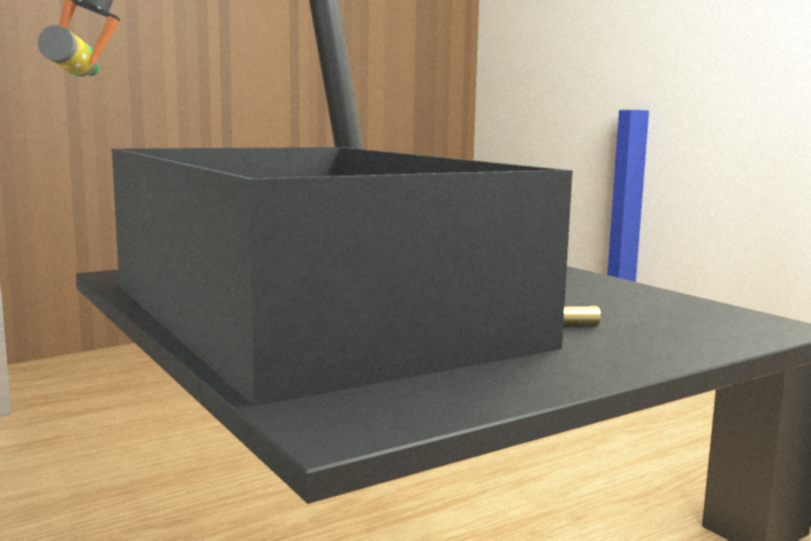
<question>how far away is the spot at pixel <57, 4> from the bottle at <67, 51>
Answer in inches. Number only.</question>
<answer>86.4</answer>
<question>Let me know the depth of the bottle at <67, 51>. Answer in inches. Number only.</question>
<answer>48.7</answer>
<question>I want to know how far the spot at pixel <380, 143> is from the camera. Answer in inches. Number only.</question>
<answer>167.8</answer>
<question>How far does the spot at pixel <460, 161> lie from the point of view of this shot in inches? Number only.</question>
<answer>43.5</answer>
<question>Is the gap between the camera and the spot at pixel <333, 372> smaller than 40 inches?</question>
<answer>Yep.</answer>
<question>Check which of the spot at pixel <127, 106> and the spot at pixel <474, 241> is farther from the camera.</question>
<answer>spot at pixel <127, 106></answer>
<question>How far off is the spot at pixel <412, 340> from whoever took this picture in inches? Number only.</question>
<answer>33.4</answer>
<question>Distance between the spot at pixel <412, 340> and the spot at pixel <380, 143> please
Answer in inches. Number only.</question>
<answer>137.9</answer>
